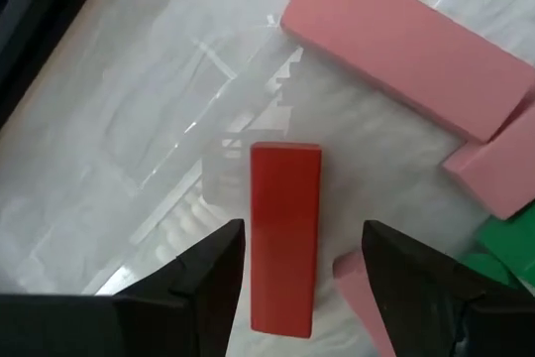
If the picture were mirrored top-to-bottom, would the pink block at pixel (422, 56) then sit nearer the bottom edge than the stubby green block at pixel (532, 241)? Answer: yes
Sweeping a vertical line from the image's left edge toward its right, would it reach the red block at pixel (285, 163) before the stubby green block at pixel (532, 241)? Answer: yes
A hand sweeping in sideways from the right side of the frame would come level with which one first, the stubby green block at pixel (532, 241) or the pink block at pixel (422, 56)? Answer: the stubby green block
Treated as a south-up map, would the pink block at pixel (422, 56) lie to the north of the red block at pixel (285, 163)? Answer: no
From the camera's view, can you rule out the red block at pixel (285, 163) being to the left of the pink block at pixel (422, 56)? Answer: no
A curtain is raised over the photo from its bottom edge. Which of the red block at pixel (285, 163) or the stubby green block at pixel (532, 241) gets covered first? Answer: the stubby green block
